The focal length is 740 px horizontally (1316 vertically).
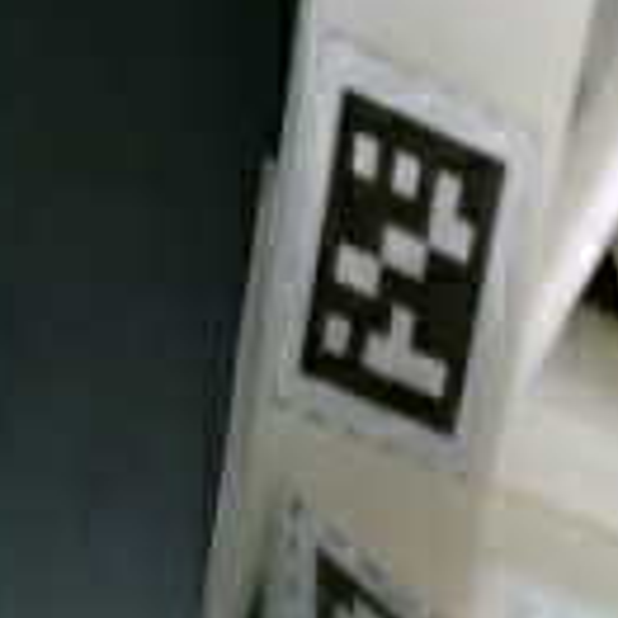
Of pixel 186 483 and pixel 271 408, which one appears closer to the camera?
pixel 271 408

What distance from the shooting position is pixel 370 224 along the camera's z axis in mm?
84

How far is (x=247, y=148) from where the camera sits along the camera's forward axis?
0.607 feet

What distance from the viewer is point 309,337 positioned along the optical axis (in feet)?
0.284

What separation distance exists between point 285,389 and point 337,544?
0.47 inches

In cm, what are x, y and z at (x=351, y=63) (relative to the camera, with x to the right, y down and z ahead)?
(0.5, -1.5, 8.1)

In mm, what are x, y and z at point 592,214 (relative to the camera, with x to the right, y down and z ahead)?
(35, -7, 93)

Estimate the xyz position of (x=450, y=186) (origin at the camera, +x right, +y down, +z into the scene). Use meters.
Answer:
(0.016, -0.008, 0.084)

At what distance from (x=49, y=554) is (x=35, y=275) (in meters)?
0.044

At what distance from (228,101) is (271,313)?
102 mm

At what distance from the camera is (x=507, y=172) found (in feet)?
0.275

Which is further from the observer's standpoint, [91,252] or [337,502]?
[91,252]

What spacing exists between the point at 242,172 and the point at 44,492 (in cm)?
7.2

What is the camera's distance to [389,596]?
8.4cm

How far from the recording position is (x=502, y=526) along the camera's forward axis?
96mm

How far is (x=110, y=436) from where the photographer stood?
7.76 inches

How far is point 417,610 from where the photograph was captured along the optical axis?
0.085 meters

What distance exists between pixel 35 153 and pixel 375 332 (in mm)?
124

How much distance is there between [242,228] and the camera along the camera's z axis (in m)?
0.188

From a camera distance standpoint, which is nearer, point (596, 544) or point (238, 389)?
point (596, 544)
